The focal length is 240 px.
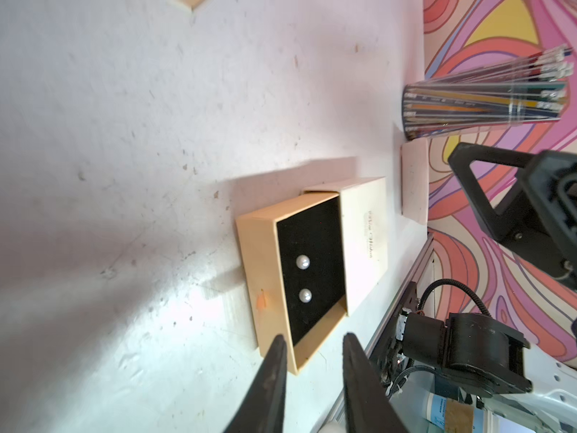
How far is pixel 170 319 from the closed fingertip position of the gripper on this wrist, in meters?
0.07

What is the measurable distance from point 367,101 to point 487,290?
0.56m

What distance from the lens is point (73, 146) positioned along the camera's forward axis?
0.09 meters

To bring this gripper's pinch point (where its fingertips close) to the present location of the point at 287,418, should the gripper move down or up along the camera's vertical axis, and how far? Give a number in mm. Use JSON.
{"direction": "down", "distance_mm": 96}

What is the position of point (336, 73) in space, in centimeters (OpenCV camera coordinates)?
(4.4, -12.1, 21.5)

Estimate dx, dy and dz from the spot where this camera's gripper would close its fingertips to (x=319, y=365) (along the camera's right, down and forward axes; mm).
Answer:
(19, 77, 123)

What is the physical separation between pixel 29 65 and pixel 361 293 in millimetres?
208

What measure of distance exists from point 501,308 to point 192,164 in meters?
0.72

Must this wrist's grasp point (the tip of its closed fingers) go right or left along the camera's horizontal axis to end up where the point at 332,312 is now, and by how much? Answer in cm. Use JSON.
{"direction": "right", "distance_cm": 2.4}

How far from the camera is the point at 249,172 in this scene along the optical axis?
14.8cm

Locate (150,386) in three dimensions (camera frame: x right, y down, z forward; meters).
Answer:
(-0.061, 0.071, 0.116)

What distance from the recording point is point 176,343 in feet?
0.41

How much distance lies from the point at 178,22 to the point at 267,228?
9.7 cm

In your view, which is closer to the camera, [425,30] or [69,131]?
[69,131]

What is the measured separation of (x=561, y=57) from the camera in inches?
9.73

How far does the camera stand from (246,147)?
146 mm

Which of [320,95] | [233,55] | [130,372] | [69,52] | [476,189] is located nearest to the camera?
[69,52]

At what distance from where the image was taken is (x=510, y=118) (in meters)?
0.29

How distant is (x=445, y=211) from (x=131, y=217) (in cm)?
63.9

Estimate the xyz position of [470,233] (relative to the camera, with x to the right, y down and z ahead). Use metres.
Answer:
(0.432, 0.037, 0.534)

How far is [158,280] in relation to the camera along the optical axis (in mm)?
116

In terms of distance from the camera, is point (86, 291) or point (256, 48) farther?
point (256, 48)

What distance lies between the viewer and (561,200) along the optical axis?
9.7 cm

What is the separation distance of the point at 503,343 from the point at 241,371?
1.066ft

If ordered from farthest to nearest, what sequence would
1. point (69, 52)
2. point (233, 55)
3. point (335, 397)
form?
1. point (335, 397)
2. point (233, 55)
3. point (69, 52)

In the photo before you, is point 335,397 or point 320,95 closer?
point 320,95

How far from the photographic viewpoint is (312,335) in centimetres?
16.0
